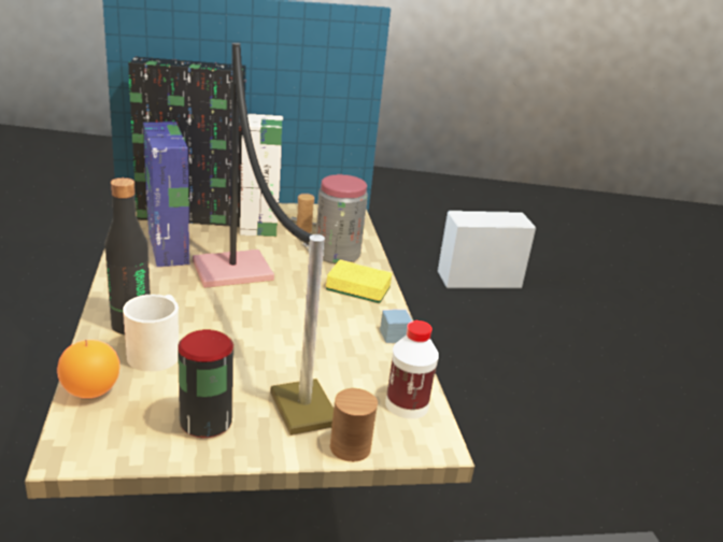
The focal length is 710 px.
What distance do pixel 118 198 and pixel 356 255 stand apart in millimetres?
487

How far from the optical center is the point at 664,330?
8.262 ft

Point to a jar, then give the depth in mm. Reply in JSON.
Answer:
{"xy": [341, 217], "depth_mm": 1256}

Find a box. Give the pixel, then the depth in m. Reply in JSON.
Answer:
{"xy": [269, 159], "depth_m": 1.306}

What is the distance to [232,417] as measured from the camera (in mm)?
901

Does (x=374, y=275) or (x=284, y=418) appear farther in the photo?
(x=374, y=275)

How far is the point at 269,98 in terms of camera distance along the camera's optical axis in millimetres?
1420

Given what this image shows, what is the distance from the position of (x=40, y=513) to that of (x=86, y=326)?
2.370 ft

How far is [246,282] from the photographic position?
1.206 m

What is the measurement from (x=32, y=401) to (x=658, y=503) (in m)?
1.620

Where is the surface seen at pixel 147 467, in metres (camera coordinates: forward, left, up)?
(0.809, 0.247, -0.227)

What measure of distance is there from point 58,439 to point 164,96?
0.684 metres

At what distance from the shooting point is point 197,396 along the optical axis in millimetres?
826

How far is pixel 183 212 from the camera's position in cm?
119.6

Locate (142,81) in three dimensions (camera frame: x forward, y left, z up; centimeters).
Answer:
(126.2, 39.5, 34.3)

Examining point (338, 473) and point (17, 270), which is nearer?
point (338, 473)

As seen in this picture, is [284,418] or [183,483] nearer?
[183,483]

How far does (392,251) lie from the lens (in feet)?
9.408

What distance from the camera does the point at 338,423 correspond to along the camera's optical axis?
2.742ft

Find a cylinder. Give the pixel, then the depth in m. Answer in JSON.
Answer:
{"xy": [353, 424], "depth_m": 0.826}
